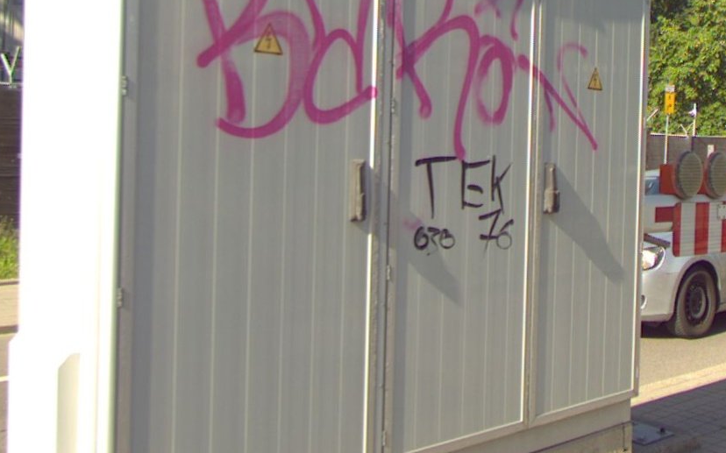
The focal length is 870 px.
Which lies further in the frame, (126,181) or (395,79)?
(395,79)

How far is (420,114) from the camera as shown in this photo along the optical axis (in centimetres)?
257

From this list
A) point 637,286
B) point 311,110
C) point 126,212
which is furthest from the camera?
point 637,286

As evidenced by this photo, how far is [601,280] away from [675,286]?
0.59 m

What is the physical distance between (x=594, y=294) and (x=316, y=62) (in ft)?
19.3

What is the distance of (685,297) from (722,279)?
617 mm

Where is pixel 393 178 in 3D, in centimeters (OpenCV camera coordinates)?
(9, -14, 251)

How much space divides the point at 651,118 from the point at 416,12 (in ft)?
4.43

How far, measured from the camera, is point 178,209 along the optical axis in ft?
6.79

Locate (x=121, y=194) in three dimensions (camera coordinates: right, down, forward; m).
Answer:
(-0.54, -0.07, 1.97)

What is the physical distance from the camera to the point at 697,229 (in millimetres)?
4156

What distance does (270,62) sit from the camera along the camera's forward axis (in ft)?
7.33

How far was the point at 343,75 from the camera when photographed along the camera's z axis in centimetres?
237

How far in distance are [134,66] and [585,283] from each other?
619 cm

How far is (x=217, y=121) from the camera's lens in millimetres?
2146

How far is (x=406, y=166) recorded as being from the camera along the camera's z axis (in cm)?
254

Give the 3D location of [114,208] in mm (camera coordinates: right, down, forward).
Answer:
(-562, -42, 1989)

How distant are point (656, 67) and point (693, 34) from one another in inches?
1269

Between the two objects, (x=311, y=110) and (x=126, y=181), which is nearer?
(x=126, y=181)

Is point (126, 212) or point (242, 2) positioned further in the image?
point (242, 2)

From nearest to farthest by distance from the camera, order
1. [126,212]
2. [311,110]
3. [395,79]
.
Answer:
[126,212]
[311,110]
[395,79]

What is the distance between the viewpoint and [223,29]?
2157 mm

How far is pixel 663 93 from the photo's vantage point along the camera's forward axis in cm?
322
